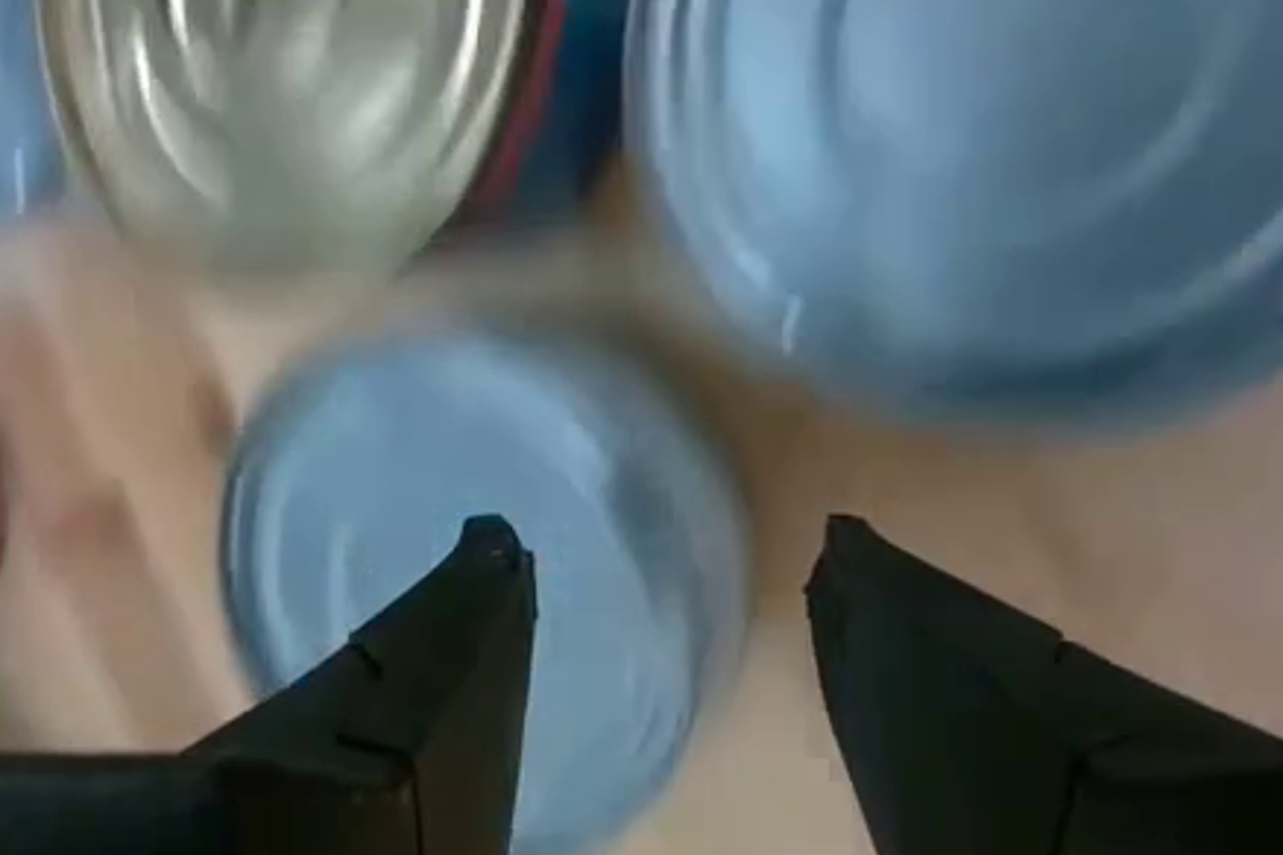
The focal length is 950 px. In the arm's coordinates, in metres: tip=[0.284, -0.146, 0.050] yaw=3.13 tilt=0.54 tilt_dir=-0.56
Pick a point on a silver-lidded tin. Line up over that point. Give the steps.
Silver-lidded tin: pixel (402, 513)
Spot straight below the gripper: (763, 511)
Gap right in the image ≈ -0.049 m
Gap up in the image ≈ -0.001 m
Image right, in the arm's axes = (cos(yaw), sin(yaw)) = (cos(3.13), sin(3.13)) = (-1.000, 0.012)
Image up, in the arm's axes = (-sin(yaw), cos(yaw)) = (-0.012, -1.000)
Move = gap right · image right + gap up · image up = -0.049 · (-1.000, 0.012) + (-0.001) · (-0.012, -1.000) = (0.049, 0.000) m
New position = tip + move = (0.284, -0.146) + (0.049, 0.000) = (0.333, -0.146) m
Distance to move = √(0.049² + 0.000²) = 0.049 m
Lined up already (within 0.02 m)? 0.049 ≥ 0.02, so no
